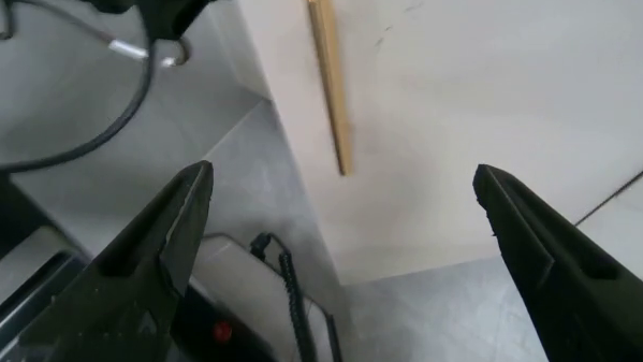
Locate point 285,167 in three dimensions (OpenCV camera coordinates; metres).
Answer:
(-0.094, -0.036, 0.906)

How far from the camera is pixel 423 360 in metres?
0.66

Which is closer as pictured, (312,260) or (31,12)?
(31,12)

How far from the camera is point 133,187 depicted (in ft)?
2.79

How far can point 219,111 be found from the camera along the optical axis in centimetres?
93.9

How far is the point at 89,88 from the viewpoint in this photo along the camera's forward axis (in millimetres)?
679

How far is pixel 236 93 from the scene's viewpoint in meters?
0.95

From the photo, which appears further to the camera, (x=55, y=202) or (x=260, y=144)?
(x=260, y=144)

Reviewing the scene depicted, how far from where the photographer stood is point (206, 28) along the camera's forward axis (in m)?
0.80

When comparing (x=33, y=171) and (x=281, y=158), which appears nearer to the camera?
(x=33, y=171)

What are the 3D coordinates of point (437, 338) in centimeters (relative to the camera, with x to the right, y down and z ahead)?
(22.1, 30.1, 66.6)

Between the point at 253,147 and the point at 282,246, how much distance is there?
29.2 cm

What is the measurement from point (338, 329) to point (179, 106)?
2.071ft

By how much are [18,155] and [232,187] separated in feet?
1.40

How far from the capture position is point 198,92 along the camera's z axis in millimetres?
878

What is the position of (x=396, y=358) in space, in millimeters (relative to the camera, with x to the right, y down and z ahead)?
(144, 339, 670)

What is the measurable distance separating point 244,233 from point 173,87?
382 mm

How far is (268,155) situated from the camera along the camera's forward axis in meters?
0.93

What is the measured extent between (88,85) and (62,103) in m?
0.06

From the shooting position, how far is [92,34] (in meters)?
0.64

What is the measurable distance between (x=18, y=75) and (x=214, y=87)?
391mm
